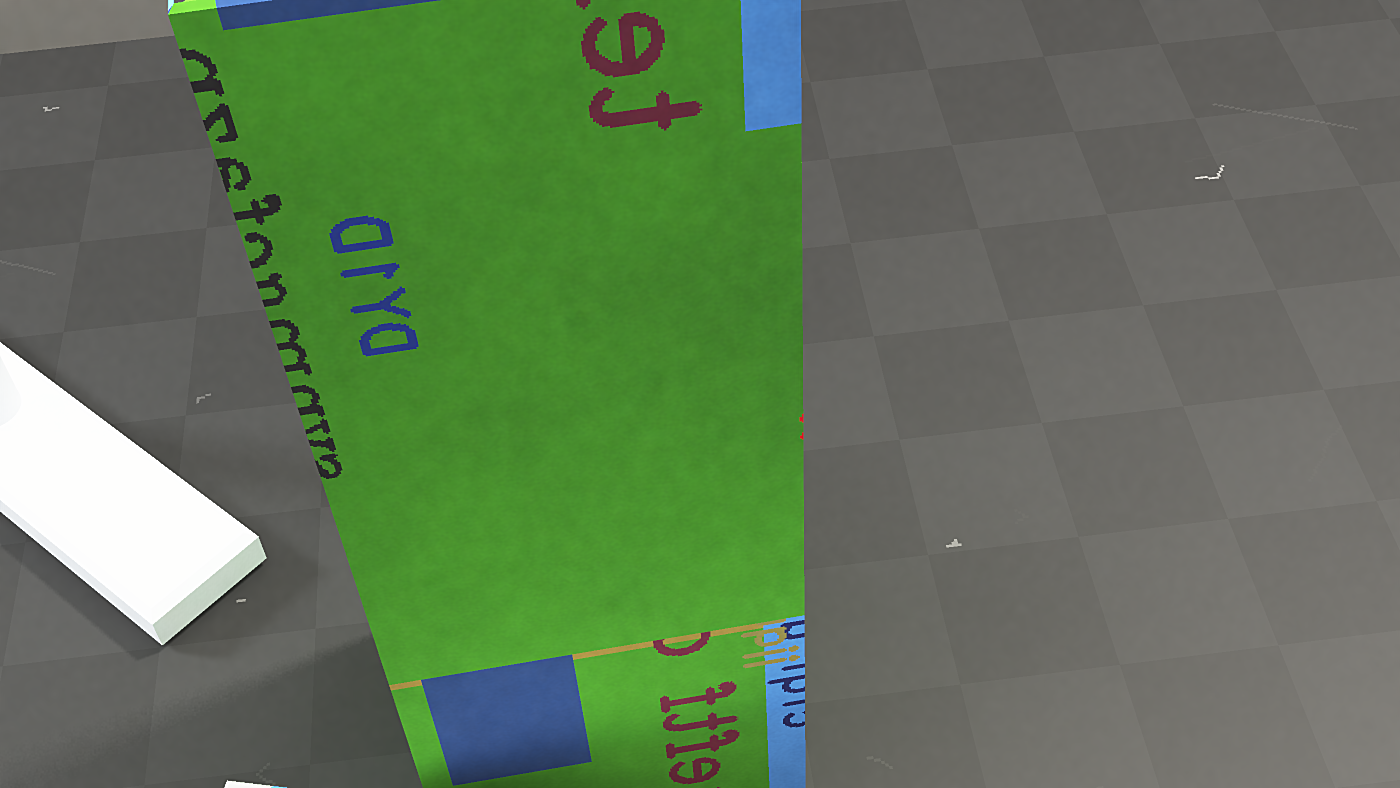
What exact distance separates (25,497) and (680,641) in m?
0.18

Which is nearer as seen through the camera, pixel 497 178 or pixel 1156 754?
pixel 497 178

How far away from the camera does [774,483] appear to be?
0.27 m

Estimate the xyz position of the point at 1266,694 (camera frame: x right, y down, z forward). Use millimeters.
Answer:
(118, 63, 366)

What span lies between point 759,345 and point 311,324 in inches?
2.45

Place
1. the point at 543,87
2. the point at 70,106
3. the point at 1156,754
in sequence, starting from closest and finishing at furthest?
the point at 543,87, the point at 1156,754, the point at 70,106

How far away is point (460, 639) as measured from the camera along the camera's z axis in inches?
11.41

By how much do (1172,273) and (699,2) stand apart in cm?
27.3

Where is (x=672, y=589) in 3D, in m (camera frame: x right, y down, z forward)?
(-0.005, 0.032, 0.289)

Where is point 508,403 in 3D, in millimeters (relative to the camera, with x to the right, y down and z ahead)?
(-27, 1, 250)

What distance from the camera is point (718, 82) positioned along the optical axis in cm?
21.4

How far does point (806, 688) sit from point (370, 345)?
0.545 feet

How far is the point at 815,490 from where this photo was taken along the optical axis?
40.8cm

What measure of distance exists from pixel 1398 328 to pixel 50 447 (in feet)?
1.07

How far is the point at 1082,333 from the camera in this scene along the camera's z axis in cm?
43.7

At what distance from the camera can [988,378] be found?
429mm

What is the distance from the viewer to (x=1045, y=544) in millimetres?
395

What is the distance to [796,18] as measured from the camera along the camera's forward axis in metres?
0.21

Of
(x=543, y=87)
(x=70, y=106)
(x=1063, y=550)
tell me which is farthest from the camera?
(x=70, y=106)

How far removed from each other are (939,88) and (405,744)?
248 mm

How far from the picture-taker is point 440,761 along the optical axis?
1.037ft
